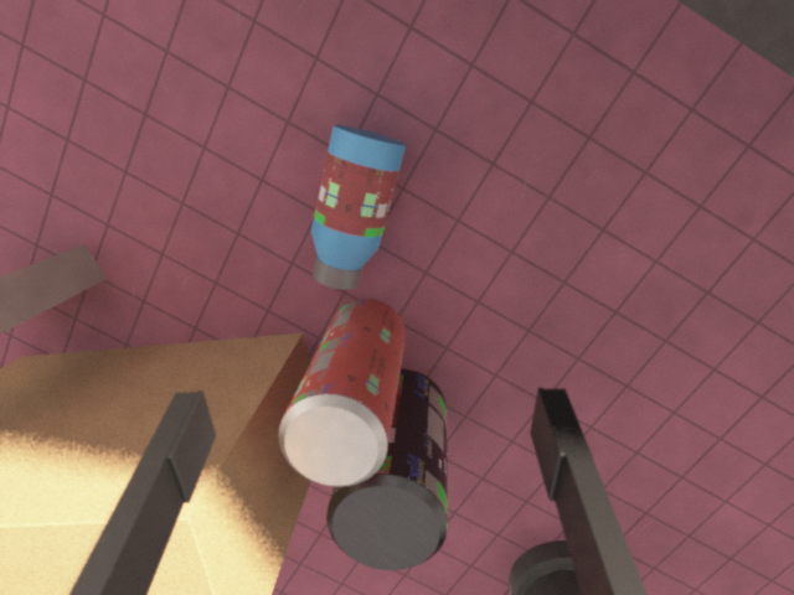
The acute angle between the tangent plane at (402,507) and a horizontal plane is 0 deg.
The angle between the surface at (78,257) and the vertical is 0 deg.
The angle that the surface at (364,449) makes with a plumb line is 90 deg.
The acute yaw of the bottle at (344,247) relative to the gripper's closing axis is 74 deg.
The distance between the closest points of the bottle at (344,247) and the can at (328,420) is 0.6 inches.
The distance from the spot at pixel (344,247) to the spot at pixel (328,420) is 4.3 inches.
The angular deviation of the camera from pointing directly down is 21 deg.
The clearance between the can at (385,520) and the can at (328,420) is 0.2 inches.
